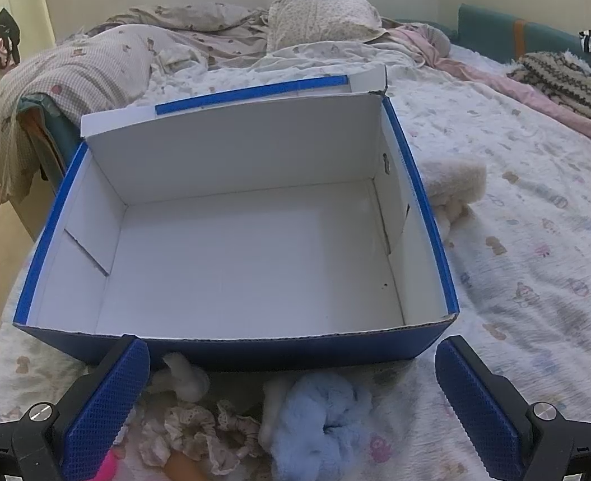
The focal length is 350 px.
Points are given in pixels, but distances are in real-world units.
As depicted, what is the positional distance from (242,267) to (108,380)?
0.283m

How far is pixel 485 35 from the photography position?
111.0cm

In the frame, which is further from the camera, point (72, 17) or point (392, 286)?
point (72, 17)

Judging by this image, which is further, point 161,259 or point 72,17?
point 72,17

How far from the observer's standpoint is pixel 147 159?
14.45 inches

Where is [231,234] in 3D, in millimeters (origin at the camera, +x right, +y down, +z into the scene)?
(-73, -7, 386)

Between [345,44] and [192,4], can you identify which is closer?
[345,44]

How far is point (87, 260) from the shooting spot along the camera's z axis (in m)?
0.332

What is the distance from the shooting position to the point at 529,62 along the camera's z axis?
0.836 meters

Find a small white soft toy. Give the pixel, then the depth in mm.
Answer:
[185,377], 232 mm

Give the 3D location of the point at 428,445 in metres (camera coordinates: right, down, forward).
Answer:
(0.103, 0.158, 0.218)

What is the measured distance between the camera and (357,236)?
368 millimetres

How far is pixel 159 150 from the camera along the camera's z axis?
359mm

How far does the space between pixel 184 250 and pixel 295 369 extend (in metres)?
0.189

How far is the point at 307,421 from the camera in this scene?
0.673 ft

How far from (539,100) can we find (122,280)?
1.022 m

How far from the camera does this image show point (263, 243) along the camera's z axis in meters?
0.375

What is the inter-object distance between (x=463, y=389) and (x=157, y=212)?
1.345 ft

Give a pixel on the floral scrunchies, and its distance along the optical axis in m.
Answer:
(195, 433), 0.226 m

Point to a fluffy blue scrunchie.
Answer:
[317,431]
